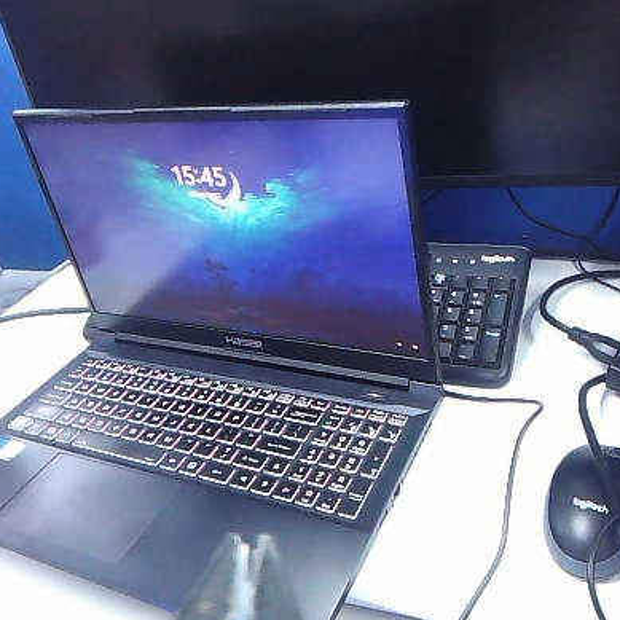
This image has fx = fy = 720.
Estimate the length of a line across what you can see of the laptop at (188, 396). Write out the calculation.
Actual size ≈ 33.2 cm
Edges: (131, 595), (271, 108)
Size in pixels = sqrt((271 - 131)^2 + (595 - 108)^2) = 507 px
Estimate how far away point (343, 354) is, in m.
0.601
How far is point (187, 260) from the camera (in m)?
0.625
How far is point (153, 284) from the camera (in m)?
0.661
